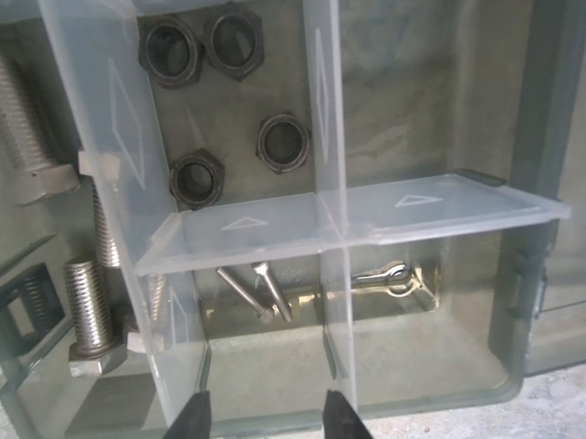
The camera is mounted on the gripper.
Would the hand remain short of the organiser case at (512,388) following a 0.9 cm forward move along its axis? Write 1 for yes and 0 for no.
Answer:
1
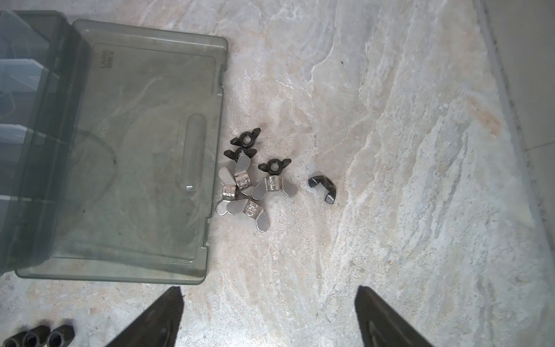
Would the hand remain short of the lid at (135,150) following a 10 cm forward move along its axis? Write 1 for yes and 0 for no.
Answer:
1
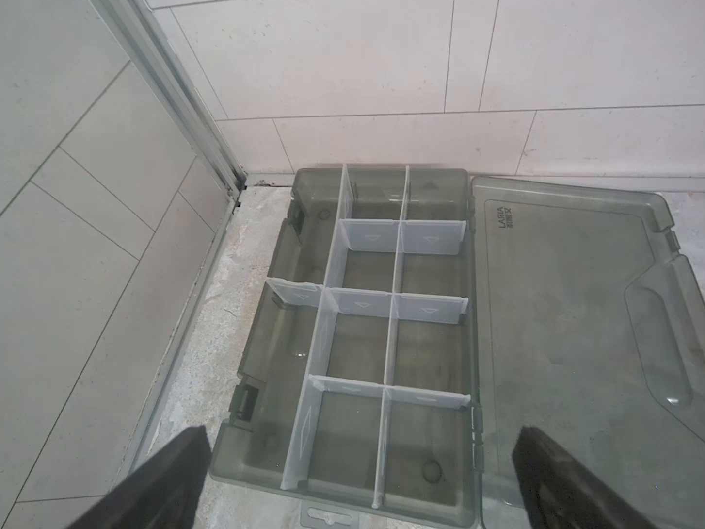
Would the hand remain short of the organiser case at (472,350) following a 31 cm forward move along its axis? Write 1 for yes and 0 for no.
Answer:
0
